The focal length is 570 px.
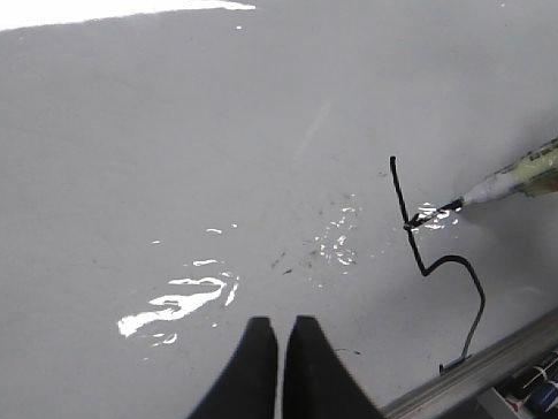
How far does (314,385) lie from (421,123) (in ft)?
0.838

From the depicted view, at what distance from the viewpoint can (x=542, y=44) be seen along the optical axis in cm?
37.1

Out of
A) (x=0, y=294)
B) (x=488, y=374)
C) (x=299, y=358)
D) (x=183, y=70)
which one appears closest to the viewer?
(x=299, y=358)

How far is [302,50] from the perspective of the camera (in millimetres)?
287

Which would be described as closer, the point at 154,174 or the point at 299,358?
the point at 299,358

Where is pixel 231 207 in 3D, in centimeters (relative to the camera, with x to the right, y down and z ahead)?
(-2.2, -0.1, 26.2)

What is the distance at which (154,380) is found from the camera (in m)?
0.238

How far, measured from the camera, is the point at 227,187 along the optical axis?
262 millimetres

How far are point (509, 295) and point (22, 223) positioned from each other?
0.279 metres

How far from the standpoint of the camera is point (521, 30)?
1.191 feet

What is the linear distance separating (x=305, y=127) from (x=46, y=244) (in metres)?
0.132

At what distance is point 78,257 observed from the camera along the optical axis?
0.229 meters

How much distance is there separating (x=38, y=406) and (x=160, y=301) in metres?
0.059

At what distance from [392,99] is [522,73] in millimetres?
108

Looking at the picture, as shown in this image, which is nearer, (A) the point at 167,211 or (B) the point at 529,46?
(A) the point at 167,211

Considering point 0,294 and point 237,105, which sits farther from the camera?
point 237,105

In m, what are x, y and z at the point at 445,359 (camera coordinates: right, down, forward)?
(0.090, 0.081, 0.310)

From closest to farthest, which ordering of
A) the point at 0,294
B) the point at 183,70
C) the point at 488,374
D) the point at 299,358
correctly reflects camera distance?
the point at 299,358
the point at 0,294
the point at 183,70
the point at 488,374

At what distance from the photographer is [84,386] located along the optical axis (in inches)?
8.87

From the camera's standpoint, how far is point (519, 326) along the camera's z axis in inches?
13.97

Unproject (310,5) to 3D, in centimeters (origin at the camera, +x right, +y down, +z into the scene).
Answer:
(1.6, -10.6, 29.2)

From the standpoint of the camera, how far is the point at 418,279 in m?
0.307

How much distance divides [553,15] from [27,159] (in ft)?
1.121
